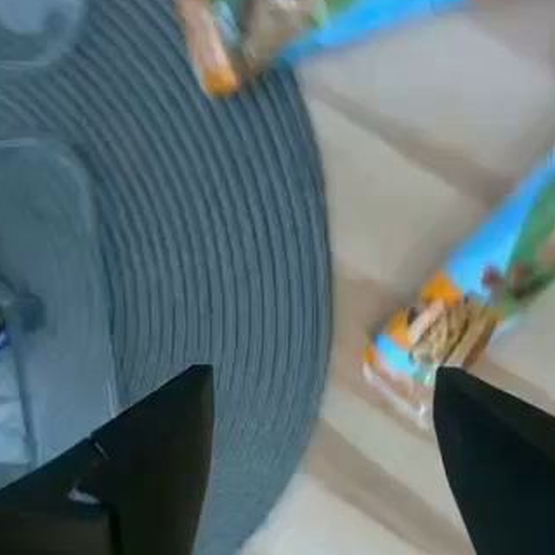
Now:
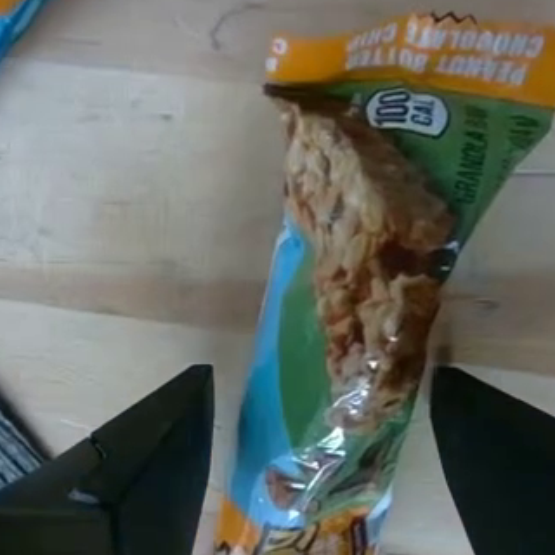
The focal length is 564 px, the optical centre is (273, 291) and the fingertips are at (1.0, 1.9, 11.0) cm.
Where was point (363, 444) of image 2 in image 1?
[543, 271]
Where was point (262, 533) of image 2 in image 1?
[465, 294]
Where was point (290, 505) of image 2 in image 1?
[489, 287]
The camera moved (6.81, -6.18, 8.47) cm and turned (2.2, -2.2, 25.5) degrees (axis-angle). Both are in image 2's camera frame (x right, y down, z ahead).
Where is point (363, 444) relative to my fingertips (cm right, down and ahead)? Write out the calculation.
In image 1: (543, 271)
Lens distortion: small
With the camera's turn undone = (543, 271) rotated by (-2.2, 2.2, -25.5) degrees = (537, 171)
Parallax in y = 171 - 444 = -273 px
Pixels from centre = 171 - 291 = -120 px
Depth = (focal length * move down - pixels from centre * move ahead) / parallax = (564 * (-6.18) - (-120) * 8.47) / (-273) = (-3485.52 - (-1016.4)) / (-273) = -2469.12 / (-273) = 9.0 cm
Right of the camera = (x - centre x) * depth / focal length = (363 - 273) * 9.0 / 564 = 1.4 cm
Down from the camera = (y - centre y) * depth / focal length = (444 - 291) * 9.0 / 564 = 2.4 cm
From the fingertips = (right, down, depth) - fingertips = (1.4, 2.4, 9.0) - (1.0, 1.9, 11.0) = (0.4, 0.5, -2.0) cm
Between the fingers? yes
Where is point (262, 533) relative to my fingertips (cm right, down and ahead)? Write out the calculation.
In image 1: (465, 294)
Lens distortion: small
With the camera's turn undone = (465, 294) rotated by (-2.2, 2.2, -25.5) degrees = (475, 226)
Parallax in y = 226 - 533 = -307 px
Pixels from centre = 226 - 291 = -65 px
Depth = (focal length * move down - pixels from centre * move ahead) / parallax = (564 * (-6.18) - (-65) * 8.47) / (-307) = (-3485.52 - (-550.55)) / (-307) = -2934.97 / (-307) = 9.6 cm
Right of the camera = (x - centre x) * depth / focal length = (262 - 273) * 9.6 / 564 = -0.2 cm
Down from the camera = (y - centre y) * depth / focal length = (533 - 291) * 9.6 / 564 = 4.1 cm
From the fingertips = (right, down, depth) - fingertips = (-0.2, 4.1, 9.6) - (1.0, 1.9, 11.0) = (-1.2, 2.2, -1.4) cm
Between the fingers? maybe
